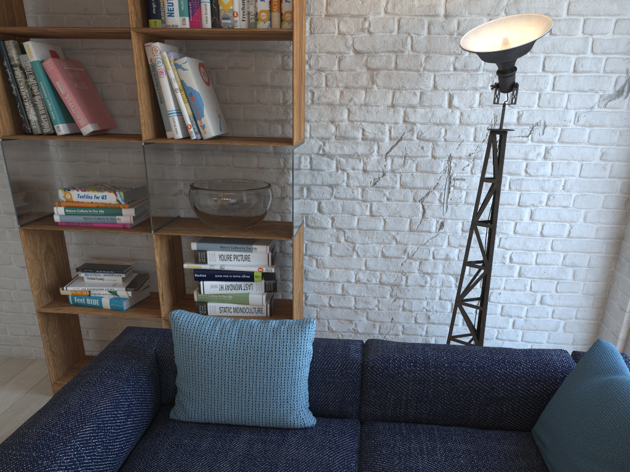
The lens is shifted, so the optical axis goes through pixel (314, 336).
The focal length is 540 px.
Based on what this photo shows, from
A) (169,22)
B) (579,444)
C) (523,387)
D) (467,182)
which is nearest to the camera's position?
(579,444)

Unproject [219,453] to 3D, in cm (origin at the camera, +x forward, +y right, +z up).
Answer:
(180, -32, -40)

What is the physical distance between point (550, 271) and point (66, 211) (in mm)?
2419

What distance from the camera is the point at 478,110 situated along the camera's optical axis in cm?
250

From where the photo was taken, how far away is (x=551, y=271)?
2.77 metres

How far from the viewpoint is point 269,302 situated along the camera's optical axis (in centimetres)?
268

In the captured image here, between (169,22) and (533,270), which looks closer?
(169,22)

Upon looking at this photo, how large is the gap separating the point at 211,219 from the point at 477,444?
1.52 m

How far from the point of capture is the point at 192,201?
8.18 ft

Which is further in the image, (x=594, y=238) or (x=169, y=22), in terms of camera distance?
(x=594, y=238)

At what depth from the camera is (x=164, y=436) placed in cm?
189

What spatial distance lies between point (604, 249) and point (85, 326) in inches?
114

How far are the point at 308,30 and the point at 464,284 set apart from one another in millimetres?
1448

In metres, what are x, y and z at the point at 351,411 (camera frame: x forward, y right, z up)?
(2.06, 0.14, -0.29)

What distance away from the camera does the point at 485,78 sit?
245 cm

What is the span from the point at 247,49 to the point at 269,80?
6.5 inches

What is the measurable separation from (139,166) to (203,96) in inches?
25.0

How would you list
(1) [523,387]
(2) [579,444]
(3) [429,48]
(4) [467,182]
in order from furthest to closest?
(4) [467,182] → (3) [429,48] → (1) [523,387] → (2) [579,444]

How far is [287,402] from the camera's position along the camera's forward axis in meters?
1.90

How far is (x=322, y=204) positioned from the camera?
9.05ft

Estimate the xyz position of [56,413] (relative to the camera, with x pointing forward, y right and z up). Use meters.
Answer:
(1.60, -0.77, -0.23)

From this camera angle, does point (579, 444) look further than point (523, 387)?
No

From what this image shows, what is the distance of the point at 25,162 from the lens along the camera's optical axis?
2554mm
